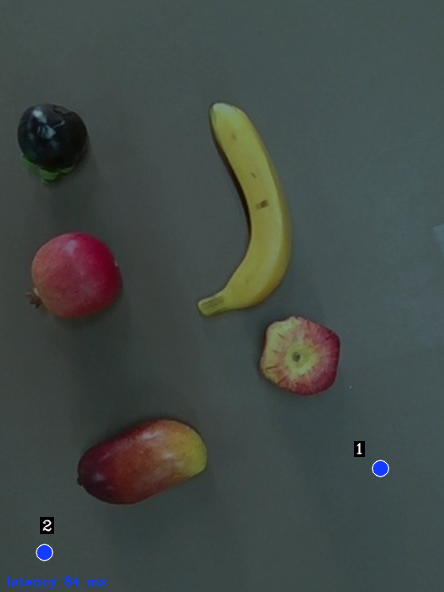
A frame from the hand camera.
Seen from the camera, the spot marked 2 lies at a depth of 0.604 meters.
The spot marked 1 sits 0.553 meters from the camera.
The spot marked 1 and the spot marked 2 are 0.340 meters apart.
